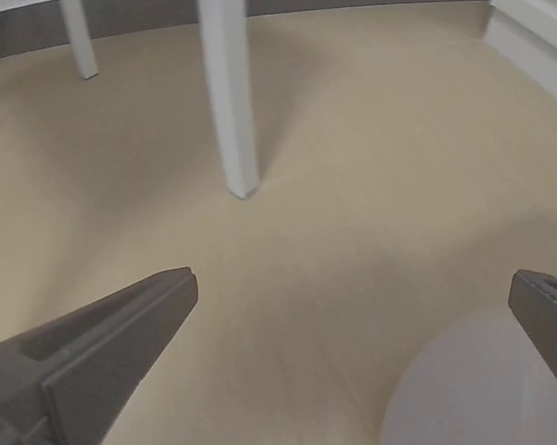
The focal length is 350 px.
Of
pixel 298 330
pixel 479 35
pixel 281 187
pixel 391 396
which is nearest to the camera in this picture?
pixel 391 396

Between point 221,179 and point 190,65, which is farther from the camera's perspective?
point 190,65

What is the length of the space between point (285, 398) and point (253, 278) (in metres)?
0.109

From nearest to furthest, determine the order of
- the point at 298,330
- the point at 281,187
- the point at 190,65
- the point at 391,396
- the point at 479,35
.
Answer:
1. the point at 391,396
2. the point at 298,330
3. the point at 281,187
4. the point at 190,65
5. the point at 479,35

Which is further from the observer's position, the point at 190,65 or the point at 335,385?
the point at 190,65

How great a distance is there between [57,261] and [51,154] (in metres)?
0.164

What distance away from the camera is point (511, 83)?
49.5 cm

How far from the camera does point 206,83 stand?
50.7cm

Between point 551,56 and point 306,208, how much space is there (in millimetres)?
507

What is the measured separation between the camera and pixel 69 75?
52.9 centimetres

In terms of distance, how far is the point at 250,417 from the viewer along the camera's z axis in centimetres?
27.7

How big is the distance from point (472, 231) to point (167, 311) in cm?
34.6

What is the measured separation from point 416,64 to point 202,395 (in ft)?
1.844

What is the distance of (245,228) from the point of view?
0.370 meters

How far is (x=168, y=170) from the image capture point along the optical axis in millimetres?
414

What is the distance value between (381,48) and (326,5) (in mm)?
193

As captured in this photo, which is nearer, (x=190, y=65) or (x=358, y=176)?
(x=358, y=176)

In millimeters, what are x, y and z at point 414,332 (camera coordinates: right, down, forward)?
(116, 103, 303)

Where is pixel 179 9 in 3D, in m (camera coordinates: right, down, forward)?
(-0.209, -0.390, 0.584)

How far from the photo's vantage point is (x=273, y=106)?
1.551 ft

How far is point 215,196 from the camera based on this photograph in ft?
1.289

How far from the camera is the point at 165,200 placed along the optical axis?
0.392 m

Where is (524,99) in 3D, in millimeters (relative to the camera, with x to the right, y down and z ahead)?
(415, -186, 468)
